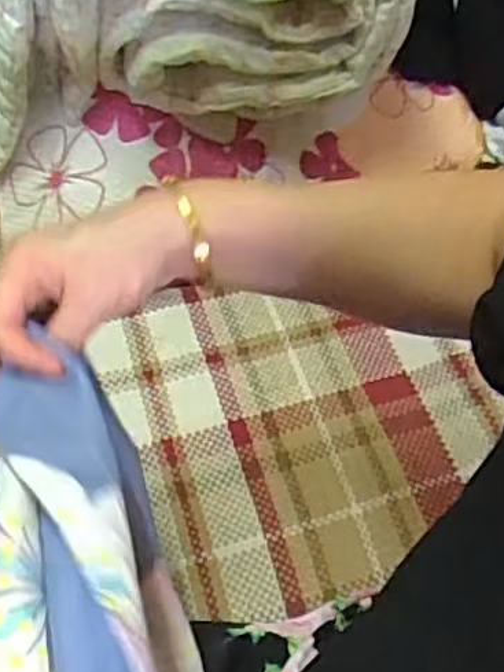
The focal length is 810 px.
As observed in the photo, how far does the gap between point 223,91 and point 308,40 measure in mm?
85

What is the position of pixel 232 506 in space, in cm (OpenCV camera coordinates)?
(-1.8, 15.2, 70.8)

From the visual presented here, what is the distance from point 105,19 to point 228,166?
185mm

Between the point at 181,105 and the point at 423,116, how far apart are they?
28.2 cm

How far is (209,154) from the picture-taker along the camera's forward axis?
31.87 inches

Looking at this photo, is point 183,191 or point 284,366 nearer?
point 183,191

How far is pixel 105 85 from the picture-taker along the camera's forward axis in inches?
29.73

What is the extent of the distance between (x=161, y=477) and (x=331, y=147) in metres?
0.399

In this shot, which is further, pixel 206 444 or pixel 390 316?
pixel 206 444

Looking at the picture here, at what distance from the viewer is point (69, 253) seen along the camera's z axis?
441 mm

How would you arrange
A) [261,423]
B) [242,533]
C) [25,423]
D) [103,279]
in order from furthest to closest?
[261,423] > [242,533] > [103,279] > [25,423]

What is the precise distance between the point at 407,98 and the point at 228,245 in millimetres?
504

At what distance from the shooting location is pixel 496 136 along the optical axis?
908 mm

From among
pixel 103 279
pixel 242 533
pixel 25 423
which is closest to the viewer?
pixel 25 423

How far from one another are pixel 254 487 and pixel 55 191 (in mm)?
337

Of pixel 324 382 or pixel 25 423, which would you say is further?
pixel 324 382

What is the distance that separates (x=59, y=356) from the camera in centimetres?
43.1

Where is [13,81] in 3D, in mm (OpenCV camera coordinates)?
(-212, -222, 721)

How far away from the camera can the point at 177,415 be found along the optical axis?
2.500 feet

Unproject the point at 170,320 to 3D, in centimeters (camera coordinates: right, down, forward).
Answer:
(-8.3, -1.3, 81.6)

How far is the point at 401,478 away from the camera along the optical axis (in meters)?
0.752

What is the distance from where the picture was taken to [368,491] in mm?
740

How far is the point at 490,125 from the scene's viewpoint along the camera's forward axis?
90.9 cm
